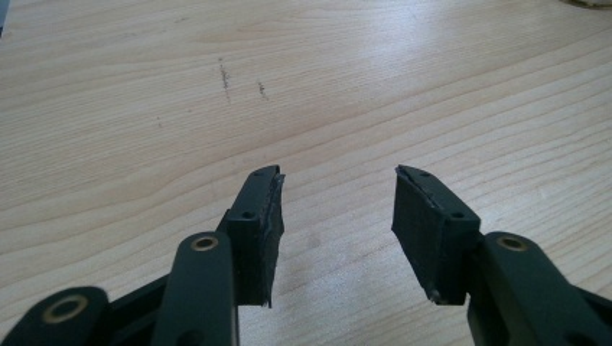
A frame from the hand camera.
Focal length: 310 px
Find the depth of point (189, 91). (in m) 0.20 m
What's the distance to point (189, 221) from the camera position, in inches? 6 in
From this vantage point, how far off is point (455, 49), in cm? 20 cm
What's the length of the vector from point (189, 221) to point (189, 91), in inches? 3 in
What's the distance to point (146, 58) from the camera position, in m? 0.22 m
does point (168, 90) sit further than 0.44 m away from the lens no
